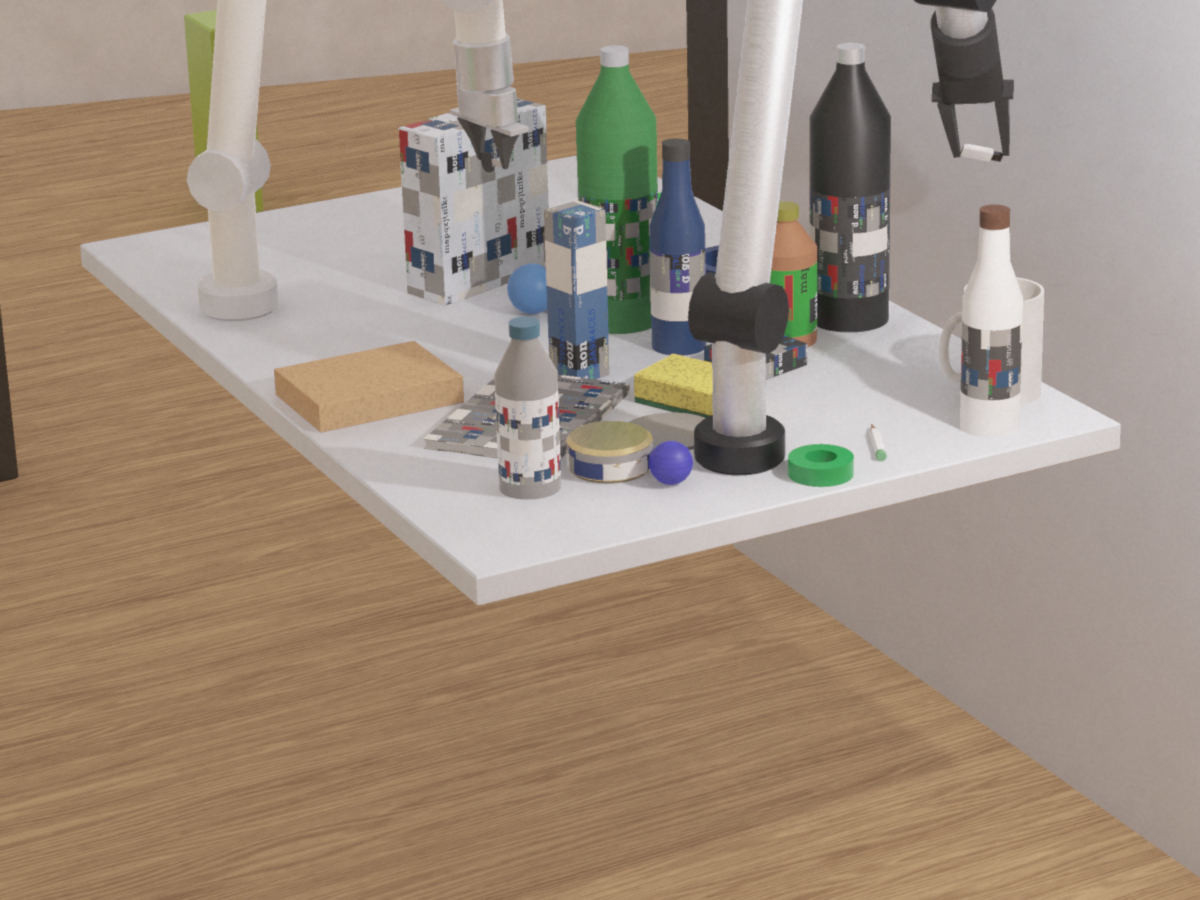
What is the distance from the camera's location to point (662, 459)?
9.779ft

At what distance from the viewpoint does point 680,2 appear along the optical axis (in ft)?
22.291

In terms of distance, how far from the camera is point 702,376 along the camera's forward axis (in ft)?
10.440

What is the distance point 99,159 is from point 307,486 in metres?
1.785

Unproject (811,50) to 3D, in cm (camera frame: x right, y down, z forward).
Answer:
(26.7, -50.5, 389.2)

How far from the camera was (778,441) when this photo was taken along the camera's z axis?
302.5 cm

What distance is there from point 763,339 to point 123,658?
4.628 ft

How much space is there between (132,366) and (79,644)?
1.045 metres

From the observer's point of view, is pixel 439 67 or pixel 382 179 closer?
pixel 382 179

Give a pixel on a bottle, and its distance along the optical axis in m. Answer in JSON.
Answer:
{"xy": [620, 184], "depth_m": 3.331}

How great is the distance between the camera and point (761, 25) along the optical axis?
292.7 centimetres

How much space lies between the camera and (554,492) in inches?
117.71

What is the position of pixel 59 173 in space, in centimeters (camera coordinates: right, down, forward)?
(-106.8, -54.6, 608.8)

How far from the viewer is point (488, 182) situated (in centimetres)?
349.5

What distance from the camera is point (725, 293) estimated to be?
9.757 feet

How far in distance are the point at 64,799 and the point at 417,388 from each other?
0.860 meters

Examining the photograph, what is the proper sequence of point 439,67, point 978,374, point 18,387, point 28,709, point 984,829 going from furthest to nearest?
point 439,67
point 18,387
point 28,709
point 984,829
point 978,374

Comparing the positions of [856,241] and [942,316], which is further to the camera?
[942,316]
